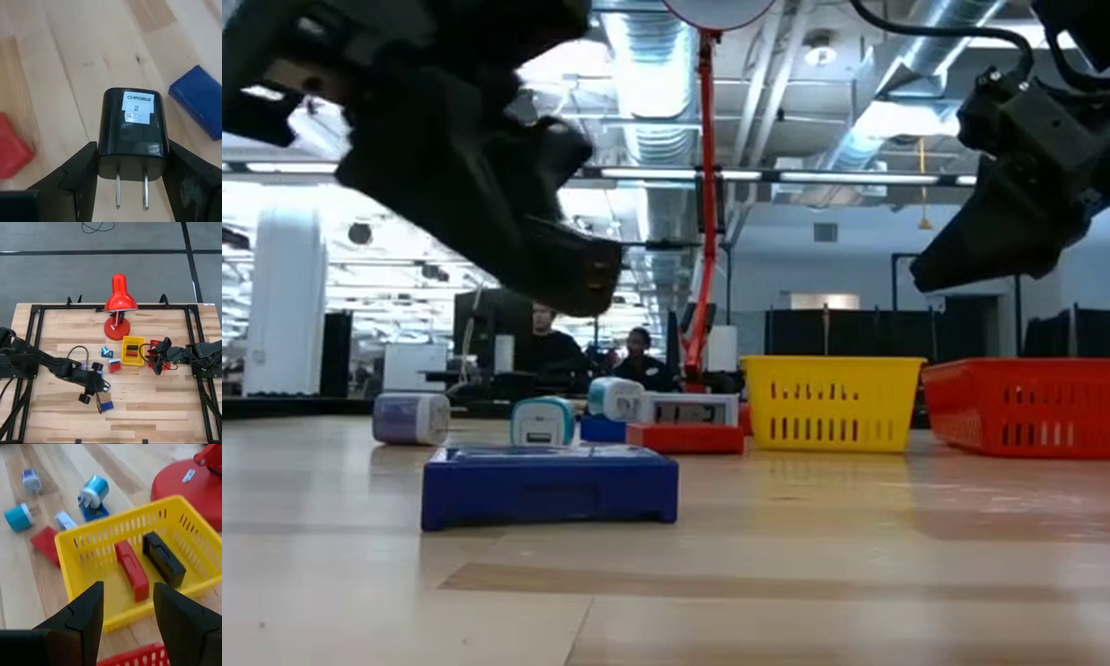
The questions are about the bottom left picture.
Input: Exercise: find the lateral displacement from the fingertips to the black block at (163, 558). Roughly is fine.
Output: Something like 4 cm to the right.
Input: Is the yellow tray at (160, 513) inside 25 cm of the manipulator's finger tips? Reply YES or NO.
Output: YES.
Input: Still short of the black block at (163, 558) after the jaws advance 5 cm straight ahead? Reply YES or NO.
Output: YES.
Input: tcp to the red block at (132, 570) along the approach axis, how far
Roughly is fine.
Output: About 9 cm.
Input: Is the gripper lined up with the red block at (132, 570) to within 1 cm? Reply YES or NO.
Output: NO.
